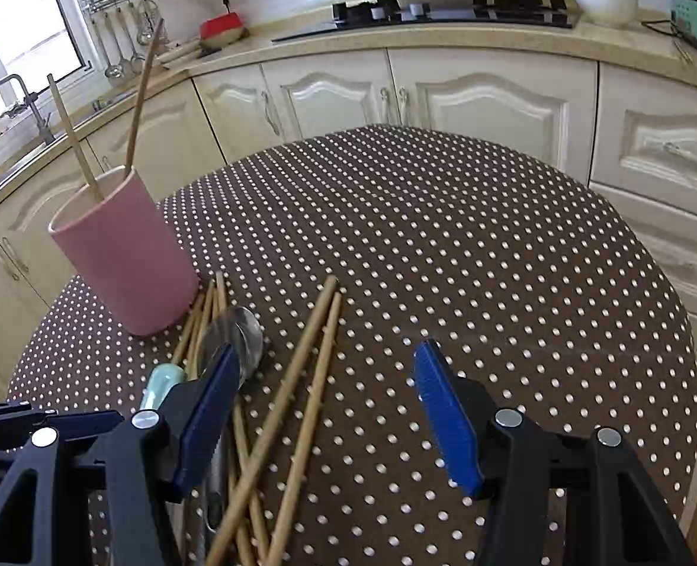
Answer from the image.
Query: I want to know how far pixel <453, 396> is from the camera.
Result: 9.2 cm
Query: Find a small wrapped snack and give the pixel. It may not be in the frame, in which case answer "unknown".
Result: unknown
Query: At which pixel can you see the cup, and how far away, in centimetres? It may not be in the frame, in which case answer "unknown".
Result: <124, 257>, 21.3 cm
